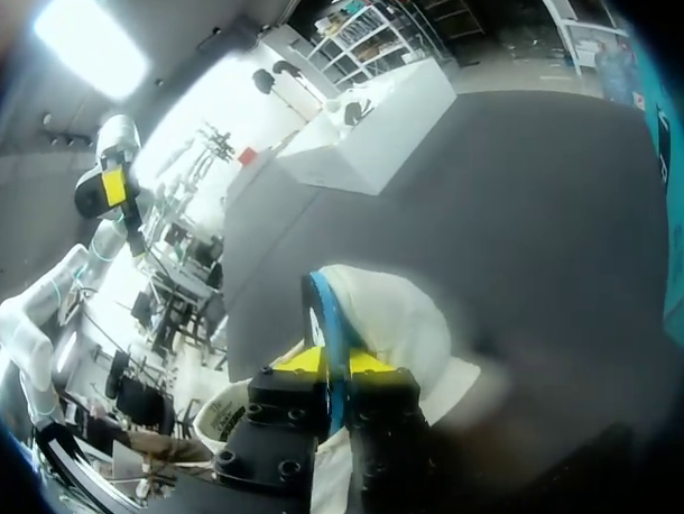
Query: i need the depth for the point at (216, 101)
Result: About 3.22 m.
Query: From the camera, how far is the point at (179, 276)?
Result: About 1.74 m.
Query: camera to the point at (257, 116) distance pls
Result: About 3.69 m.
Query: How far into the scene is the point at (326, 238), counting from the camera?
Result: About 0.37 m.
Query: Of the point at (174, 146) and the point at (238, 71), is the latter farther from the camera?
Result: Yes.
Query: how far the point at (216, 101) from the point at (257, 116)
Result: About 0.87 m.
